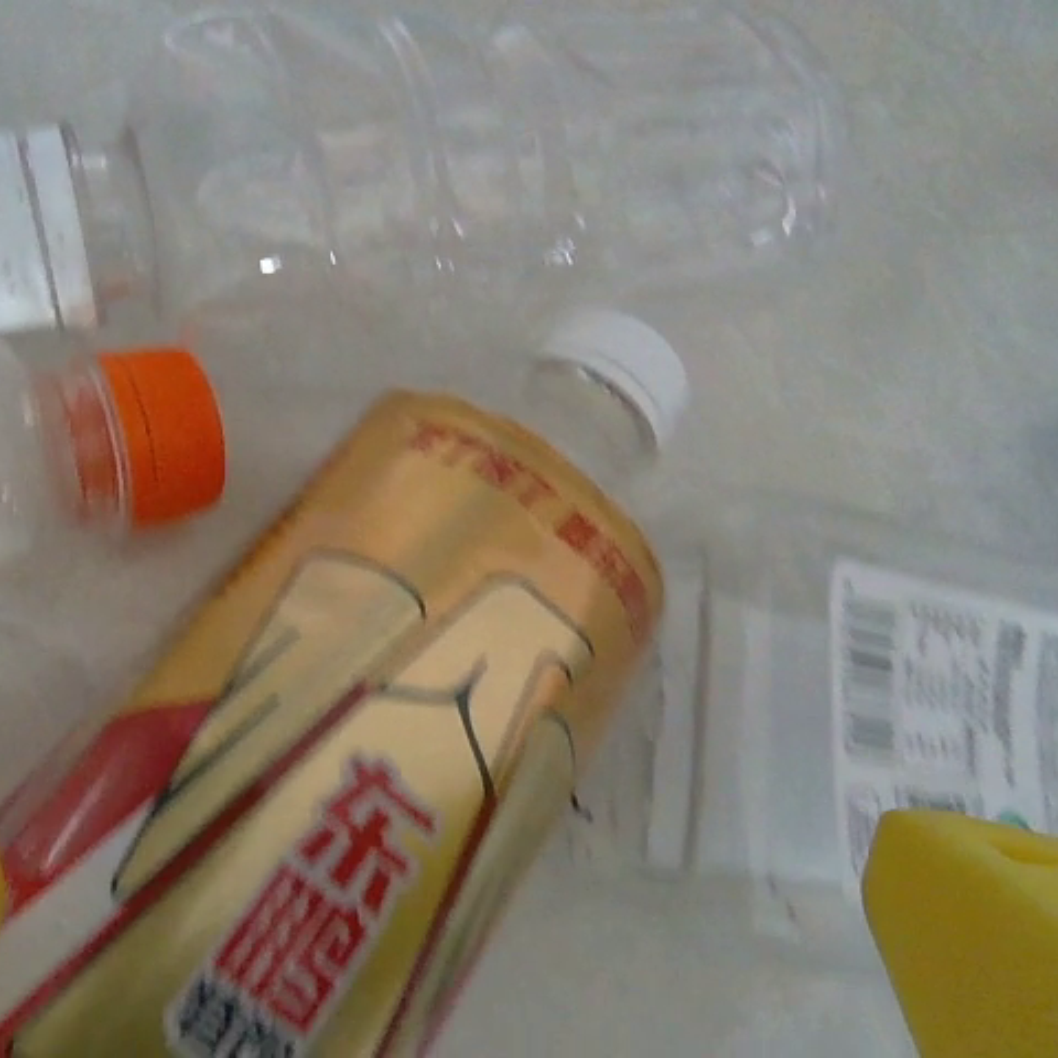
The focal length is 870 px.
The actual length of the orange cap located at column 164, row 397 is close to 2.8 cm.
A grasp on the orange cap located at column 164, row 397 requires a jaw opening of about 1.6 cm.
